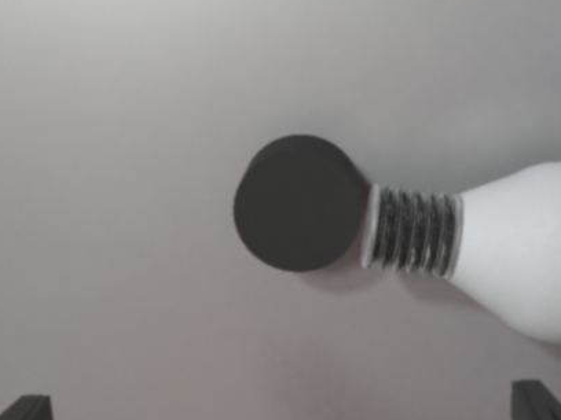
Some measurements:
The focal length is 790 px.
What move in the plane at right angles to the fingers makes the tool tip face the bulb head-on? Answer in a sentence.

Centering the claw on the bulb means moving it 61 millimetres to the right and 9 millimetres up.

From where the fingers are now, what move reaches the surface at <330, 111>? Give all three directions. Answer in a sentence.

The displacement from the fingertips to the surface at <330, 111> in the end-effector frame is 8 millimetres to the right, 38 millimetres up and 111 millimetres forward.

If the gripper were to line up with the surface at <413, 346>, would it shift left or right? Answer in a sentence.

The lateral correction needed for the surface at <413, 346> is to the right.

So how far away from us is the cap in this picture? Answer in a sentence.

From the viewpoint of this photo, the cap is 236 millimetres away.

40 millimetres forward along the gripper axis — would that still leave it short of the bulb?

Yep

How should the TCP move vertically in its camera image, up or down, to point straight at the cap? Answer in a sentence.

For the jaws to point directly at the cap, the camera frame direction is up.

